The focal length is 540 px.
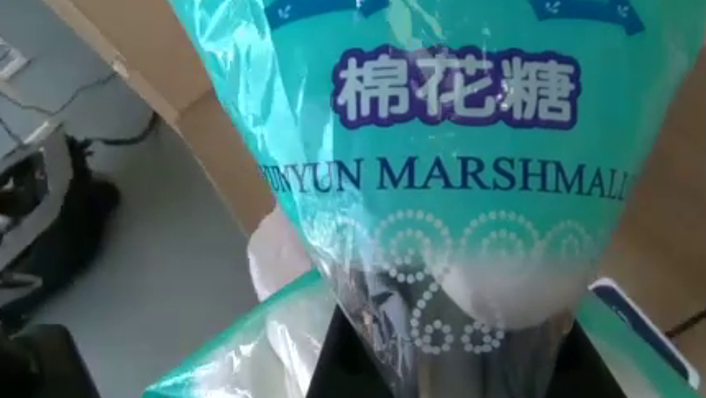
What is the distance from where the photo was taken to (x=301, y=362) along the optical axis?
0.321 ft

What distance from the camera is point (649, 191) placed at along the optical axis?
0.47m

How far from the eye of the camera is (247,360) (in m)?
0.10

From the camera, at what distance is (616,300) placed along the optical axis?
373 mm

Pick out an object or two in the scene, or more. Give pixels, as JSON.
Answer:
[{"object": "marshmallow bag", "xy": [457, 157]}]
